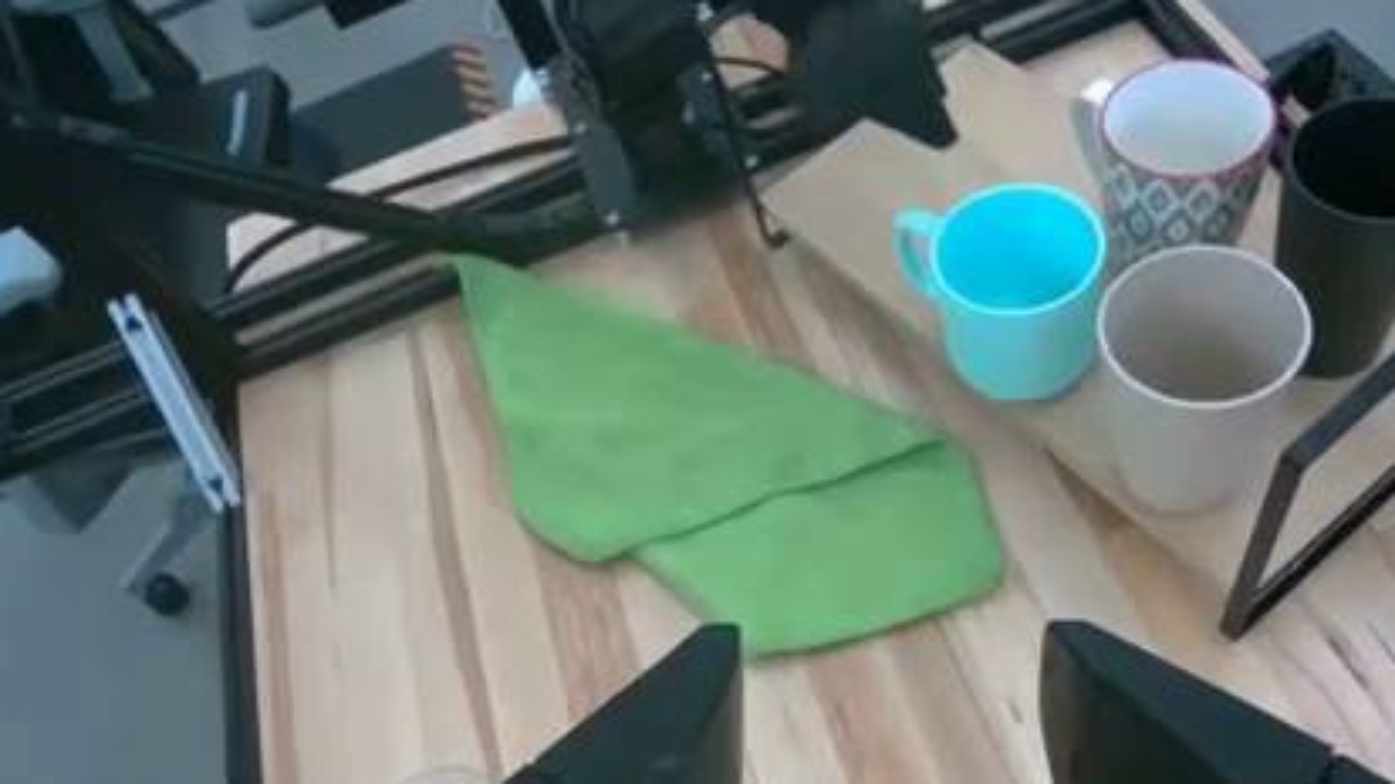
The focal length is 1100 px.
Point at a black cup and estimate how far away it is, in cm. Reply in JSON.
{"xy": [1379, 160], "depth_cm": 51.2}
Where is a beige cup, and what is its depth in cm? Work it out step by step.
Position in the image: (1200, 312)
Edges: (1204, 248), (1204, 508)
Size in pixels = 508 - 248 = 260 px
Physical size ≈ 12.6 cm
Depth = focal length * physical size / size in pixels = 1100 * 12.6 / 260 = 53.3 cm
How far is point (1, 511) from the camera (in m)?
2.04
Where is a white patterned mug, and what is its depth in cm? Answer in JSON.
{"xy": [1177, 123], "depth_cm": 56.0}
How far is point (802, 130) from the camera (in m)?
0.80
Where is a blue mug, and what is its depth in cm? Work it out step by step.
Position in the image: (1004, 261)
Edges: (986, 189), (1044, 398)
Size in pixels = sqrt((1044 - 986)^2 + (398 - 189)^2) = 217 px
Physical size ≈ 11.4 cm
Depth = focal length * physical size / size in pixels = 1100 * 11.4 / 217 = 57.8 cm
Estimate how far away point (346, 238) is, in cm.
86.4
